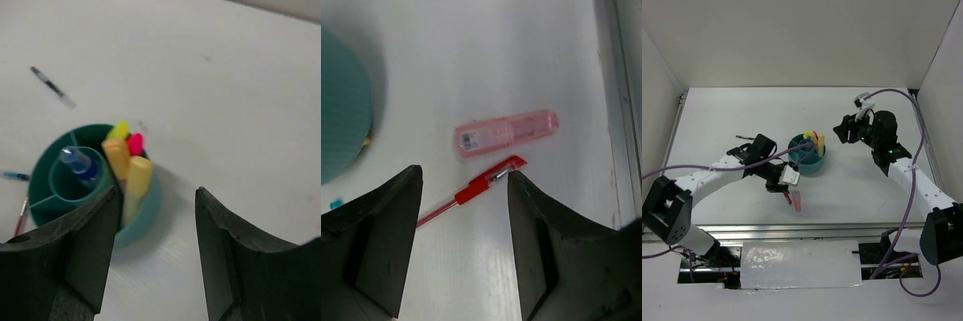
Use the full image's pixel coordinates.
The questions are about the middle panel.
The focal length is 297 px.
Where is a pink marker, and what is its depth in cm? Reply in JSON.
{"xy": [507, 132], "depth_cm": 24.4}
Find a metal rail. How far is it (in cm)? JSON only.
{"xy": [628, 103], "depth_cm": 23.7}
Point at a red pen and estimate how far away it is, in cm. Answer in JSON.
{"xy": [477, 188], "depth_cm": 24.4}
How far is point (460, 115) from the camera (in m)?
0.255
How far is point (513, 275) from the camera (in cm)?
24.3
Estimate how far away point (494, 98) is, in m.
0.252
